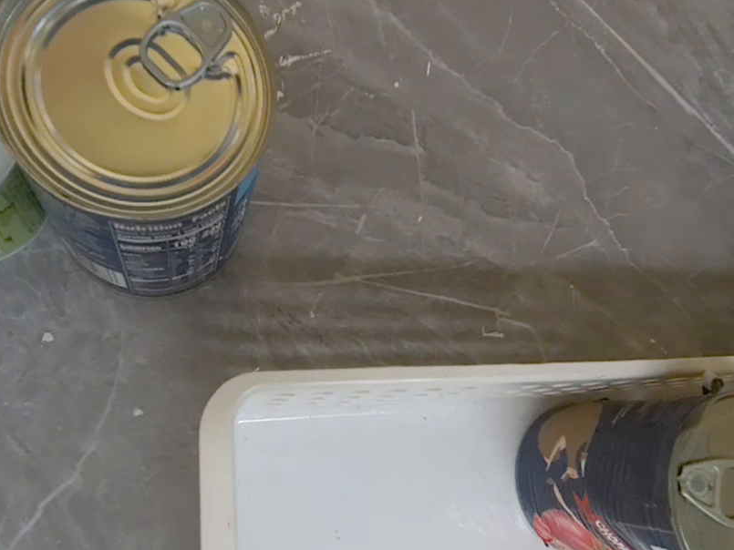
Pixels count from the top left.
Operator: Compare point (x=3, y=439) with point (x=514, y=16): which one is closer to the camera?
Robot: point (x=3, y=439)
Operator: Guess how far point (x=198, y=355) is from the lens. Give it in meters. Digits only.
Robot: 0.282
Operator: Could you estimate how much farther point (x=471, y=427) is from the camera than point (x=118, y=453), in meters? Digits only.
Robot: 0.049
Operator: Give me the direct distance from point (x=514, y=16) to point (x=118, y=453). Give it in meters. Digits only.
Robot: 0.321
Operator: Which sits closer to the camera, point (x=656, y=540) or point (x=313, y=545), in this frame?
Robot: point (x=656, y=540)
